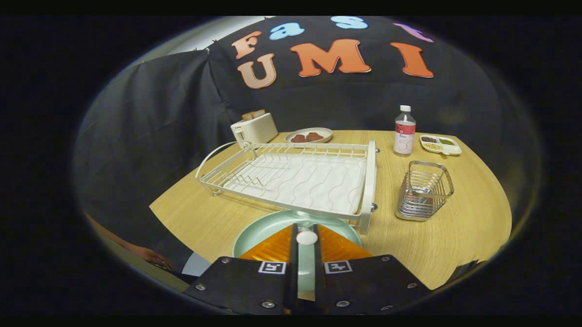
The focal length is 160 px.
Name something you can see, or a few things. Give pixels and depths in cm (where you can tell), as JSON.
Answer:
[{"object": "dish rack", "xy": [296, 180], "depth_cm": 36.9}, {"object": "wooden table", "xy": [462, 234]}, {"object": "spoon", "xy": [306, 236]}, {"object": "wire basket", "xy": [425, 190]}, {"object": "oval dish", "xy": [308, 135]}, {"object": "pale green plate", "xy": [257, 232], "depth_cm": 23.7}]

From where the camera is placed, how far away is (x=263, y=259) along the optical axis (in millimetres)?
82

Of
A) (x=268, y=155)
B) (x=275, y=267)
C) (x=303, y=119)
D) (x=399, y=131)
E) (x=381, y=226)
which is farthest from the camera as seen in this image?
(x=303, y=119)

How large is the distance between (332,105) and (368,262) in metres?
0.689

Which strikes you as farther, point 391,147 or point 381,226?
point 391,147

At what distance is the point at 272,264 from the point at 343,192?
25.4 centimetres

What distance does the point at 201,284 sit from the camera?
0.045 m

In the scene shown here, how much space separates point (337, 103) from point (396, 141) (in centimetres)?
36.0

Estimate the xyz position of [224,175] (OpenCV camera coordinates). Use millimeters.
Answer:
(-229, 37, 488)

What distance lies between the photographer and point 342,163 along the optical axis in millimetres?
380

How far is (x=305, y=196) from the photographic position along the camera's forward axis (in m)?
0.315

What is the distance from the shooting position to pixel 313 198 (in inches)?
12.00

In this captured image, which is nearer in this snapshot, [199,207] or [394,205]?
[394,205]

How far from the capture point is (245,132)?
639mm

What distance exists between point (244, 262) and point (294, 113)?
2.524ft

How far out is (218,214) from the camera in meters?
0.312

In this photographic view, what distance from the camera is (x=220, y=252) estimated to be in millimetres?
211

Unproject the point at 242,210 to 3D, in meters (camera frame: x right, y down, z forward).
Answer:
(-0.107, 0.102, 0.309)
